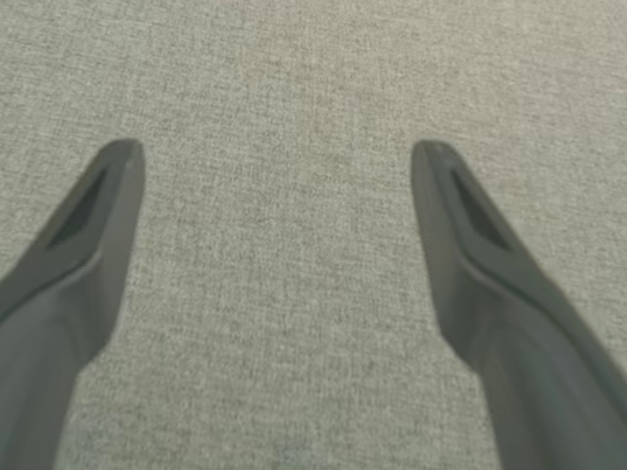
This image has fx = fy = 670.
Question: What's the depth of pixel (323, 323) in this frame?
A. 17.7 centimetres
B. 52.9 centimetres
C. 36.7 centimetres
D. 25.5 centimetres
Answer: A

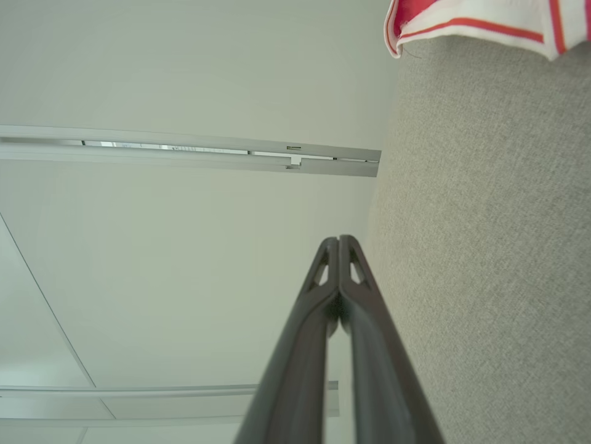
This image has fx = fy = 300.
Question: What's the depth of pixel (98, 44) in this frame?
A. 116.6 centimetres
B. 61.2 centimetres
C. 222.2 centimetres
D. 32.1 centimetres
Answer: B

